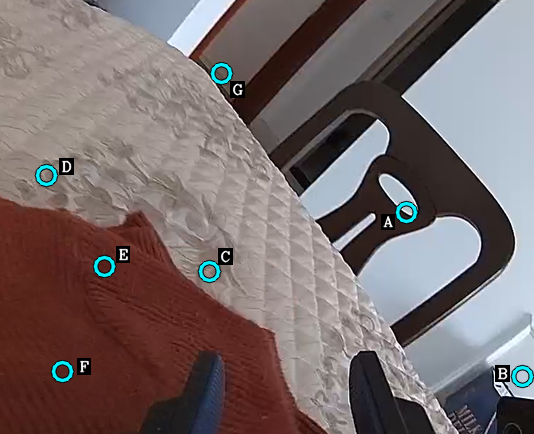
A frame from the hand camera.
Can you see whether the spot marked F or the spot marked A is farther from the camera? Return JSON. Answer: {"estimate": "spot marked A"}
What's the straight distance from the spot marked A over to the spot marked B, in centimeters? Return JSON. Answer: {"estimate_cm": 89.7}
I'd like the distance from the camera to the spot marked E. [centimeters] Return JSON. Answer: {"estimate_cm": 18.3}
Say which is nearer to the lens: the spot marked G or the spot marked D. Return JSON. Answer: {"estimate": "spot marked D"}
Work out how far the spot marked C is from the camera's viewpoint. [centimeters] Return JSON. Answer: {"estimate_cm": 27.6}
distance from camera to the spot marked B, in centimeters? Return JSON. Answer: {"estimate_cm": 114.2}
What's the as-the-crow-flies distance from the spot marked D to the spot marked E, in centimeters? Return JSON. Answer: {"estimate_cm": 9.7}
